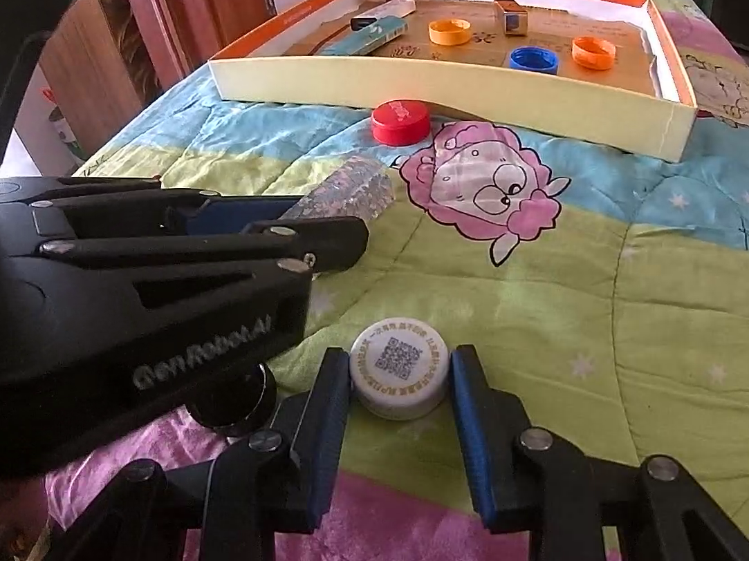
### On the screen, which way vertically is the QR code from the red cap at (400, 124)? Up or down?
down

### The QR code is fixed in place. Closer to the camera or farther from it: which way does the red cap at (400, 124) have to go to reach it?
closer

### The red cap at (400, 124) narrower than 0.48 inches?
no

